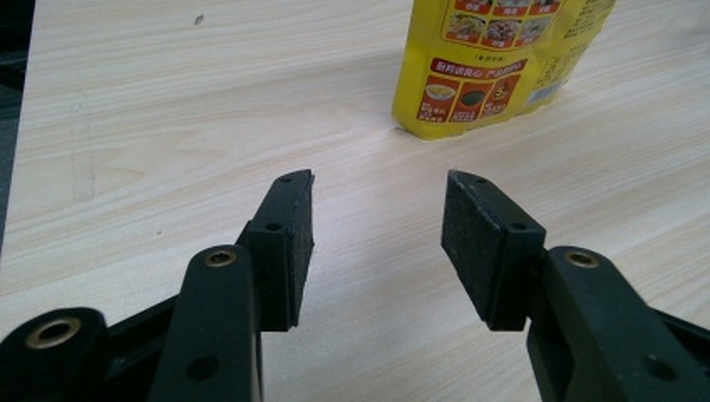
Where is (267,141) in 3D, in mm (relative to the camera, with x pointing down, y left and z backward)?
(-33, 49, -204)

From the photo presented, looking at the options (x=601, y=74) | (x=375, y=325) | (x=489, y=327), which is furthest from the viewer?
(x=601, y=74)

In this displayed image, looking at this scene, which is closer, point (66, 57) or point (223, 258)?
point (223, 258)

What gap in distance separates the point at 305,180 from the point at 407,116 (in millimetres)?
114

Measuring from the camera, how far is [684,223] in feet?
0.620

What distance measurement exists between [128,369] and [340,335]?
9.3cm

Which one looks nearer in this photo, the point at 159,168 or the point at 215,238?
the point at 215,238

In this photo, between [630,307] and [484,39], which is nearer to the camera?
[630,307]

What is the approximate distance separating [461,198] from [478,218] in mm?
12

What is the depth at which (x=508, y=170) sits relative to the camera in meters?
0.203

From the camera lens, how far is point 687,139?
229mm

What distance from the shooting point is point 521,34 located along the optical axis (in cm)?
16.4

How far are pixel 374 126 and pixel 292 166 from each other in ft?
0.186

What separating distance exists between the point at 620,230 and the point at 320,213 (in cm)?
15.2

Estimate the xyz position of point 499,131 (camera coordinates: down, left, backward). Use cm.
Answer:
(-4.3, -8.9, -22.2)

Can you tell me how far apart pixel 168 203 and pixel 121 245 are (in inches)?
1.07

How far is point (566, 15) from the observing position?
0.541 ft

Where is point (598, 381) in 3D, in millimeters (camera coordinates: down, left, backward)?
(26, -35, -51)

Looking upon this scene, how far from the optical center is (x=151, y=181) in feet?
0.597

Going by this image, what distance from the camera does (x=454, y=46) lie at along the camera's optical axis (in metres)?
0.170

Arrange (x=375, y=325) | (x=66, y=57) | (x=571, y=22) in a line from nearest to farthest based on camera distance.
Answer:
(x=375, y=325) → (x=571, y=22) → (x=66, y=57)

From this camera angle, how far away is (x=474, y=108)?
196mm

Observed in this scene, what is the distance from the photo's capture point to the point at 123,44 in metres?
0.250
